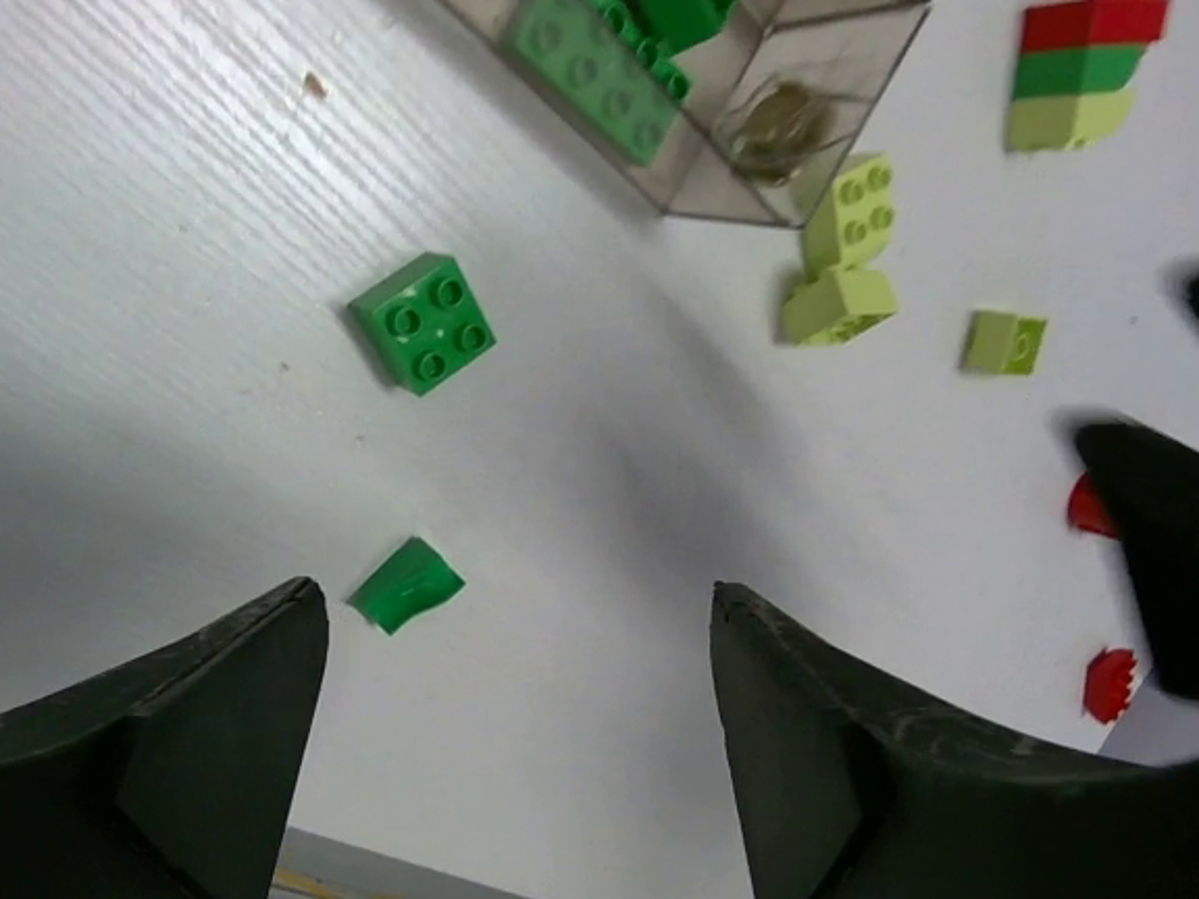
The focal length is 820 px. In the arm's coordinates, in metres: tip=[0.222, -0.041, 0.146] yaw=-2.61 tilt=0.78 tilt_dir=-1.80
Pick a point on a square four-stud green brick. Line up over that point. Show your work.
Square four-stud green brick: at (419, 317)
Going straight down, the gripper lands at: (285, 438)
Error right in the image ≈ 0.036 m
Error up in the image ≈ 0.038 m
Image right, in the arm's axes = (cos(yaw), sin(yaw)) = (cos(-2.61), sin(-2.61)) = (-0.862, -0.507)
Image up, in the arm's axes = (-sin(yaw), cos(yaw)) = (0.507, -0.862)
Move = error right × image right + error up × image up = 0.036 × (-0.862, -0.507) + 0.038 × (0.507, -0.862) = (-0.012, -0.051) m
New position = tip + move = (0.222, -0.041) + (-0.012, -0.051) = (0.210, -0.092) m
Distance to move = √((-0.012)² + (-0.051)²) = 0.052 m
Lined up before the move (within 0.02 m)? 0.052 ≥ 0.02, so no
